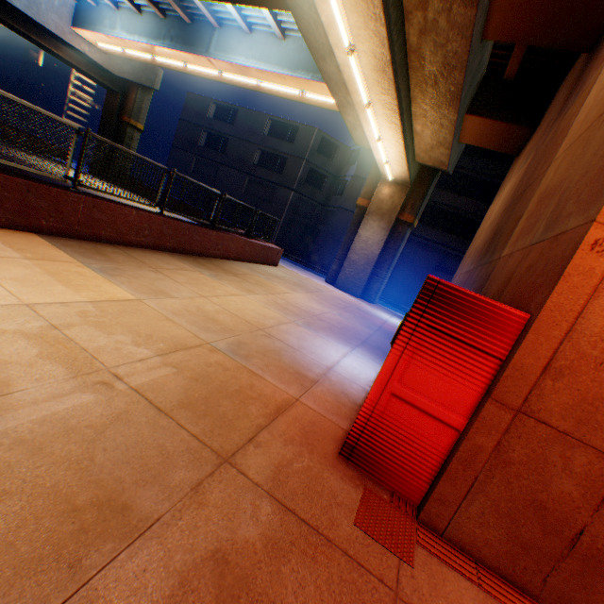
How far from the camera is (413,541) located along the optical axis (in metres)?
2.46

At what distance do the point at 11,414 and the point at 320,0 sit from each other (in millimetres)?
8030

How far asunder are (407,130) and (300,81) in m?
5.40

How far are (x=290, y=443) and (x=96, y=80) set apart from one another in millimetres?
28174

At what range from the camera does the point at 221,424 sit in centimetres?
287

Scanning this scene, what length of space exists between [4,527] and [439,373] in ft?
9.98

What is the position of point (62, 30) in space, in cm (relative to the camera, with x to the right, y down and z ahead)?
(-1345, -1526, 1698)

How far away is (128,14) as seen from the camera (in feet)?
51.3

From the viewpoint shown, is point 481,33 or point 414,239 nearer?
point 481,33

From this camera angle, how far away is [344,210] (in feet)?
90.7

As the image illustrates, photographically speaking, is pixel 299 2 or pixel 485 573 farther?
pixel 299 2

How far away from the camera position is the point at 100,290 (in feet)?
15.0

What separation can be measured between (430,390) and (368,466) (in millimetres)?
1013

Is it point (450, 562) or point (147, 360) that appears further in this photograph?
point (147, 360)

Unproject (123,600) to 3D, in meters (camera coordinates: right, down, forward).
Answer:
(-0.86, 1.43, 1.45)

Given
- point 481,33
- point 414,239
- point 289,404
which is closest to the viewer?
point 289,404

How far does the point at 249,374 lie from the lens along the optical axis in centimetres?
398

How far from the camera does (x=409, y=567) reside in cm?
222

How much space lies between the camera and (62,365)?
2.77 meters

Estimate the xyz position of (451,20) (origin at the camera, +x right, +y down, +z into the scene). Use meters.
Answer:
(2.92, -5.49, 5.89)

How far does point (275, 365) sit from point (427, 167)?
46.6ft

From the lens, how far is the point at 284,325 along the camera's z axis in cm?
660

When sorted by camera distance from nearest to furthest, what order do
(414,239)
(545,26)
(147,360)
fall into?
(147,360) < (545,26) < (414,239)
